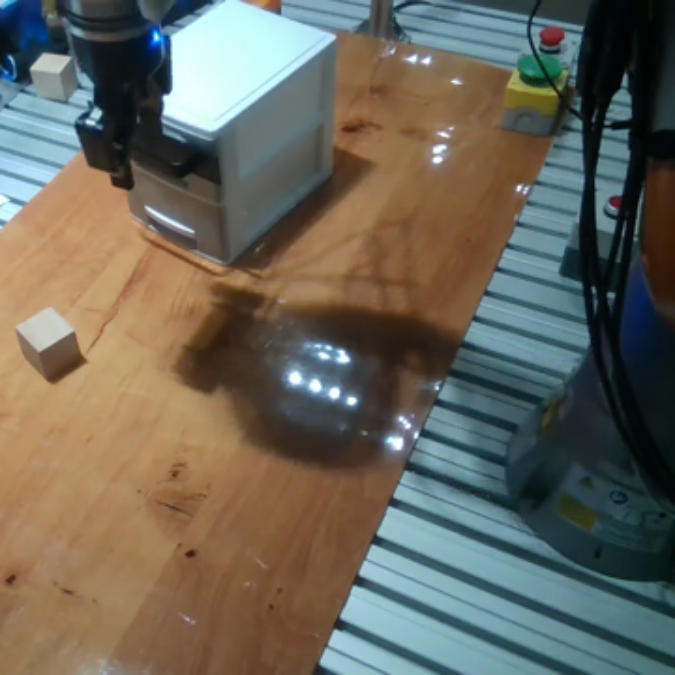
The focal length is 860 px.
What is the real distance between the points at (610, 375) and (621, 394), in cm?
1.8
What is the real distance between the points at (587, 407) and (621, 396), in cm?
3.3
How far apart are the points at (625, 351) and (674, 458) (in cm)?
8.9
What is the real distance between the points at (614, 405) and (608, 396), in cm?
0.9
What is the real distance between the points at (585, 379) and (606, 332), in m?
0.041
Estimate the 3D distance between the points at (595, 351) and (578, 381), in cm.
2.9
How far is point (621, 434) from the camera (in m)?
0.677
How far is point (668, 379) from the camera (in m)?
0.658
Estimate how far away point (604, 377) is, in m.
0.685
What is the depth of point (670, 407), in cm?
65.4
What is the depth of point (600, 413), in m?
0.688
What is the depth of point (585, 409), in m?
0.702
